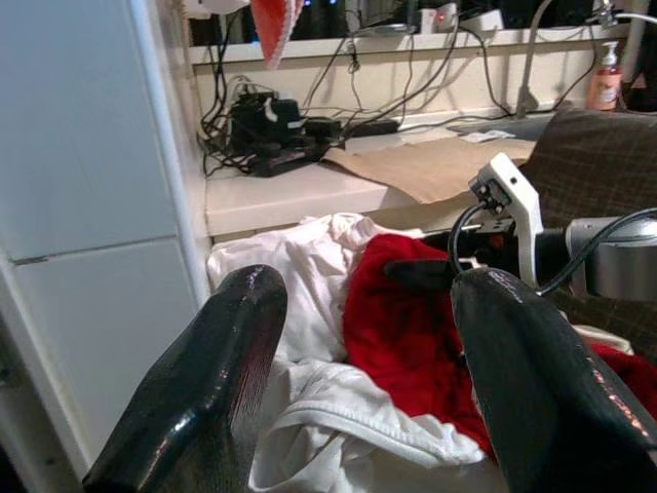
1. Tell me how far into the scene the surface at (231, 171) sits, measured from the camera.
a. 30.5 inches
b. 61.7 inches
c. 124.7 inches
a
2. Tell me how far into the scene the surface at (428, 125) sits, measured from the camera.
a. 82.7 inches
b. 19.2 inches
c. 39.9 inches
c
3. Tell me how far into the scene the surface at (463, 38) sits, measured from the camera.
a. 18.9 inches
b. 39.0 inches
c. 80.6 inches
b
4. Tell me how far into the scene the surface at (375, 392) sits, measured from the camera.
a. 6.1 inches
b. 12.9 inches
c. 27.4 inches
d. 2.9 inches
b
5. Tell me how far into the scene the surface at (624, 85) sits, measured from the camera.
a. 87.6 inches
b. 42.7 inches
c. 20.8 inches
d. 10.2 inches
b
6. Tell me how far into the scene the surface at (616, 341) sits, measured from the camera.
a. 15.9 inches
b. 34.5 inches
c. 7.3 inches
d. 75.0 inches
a
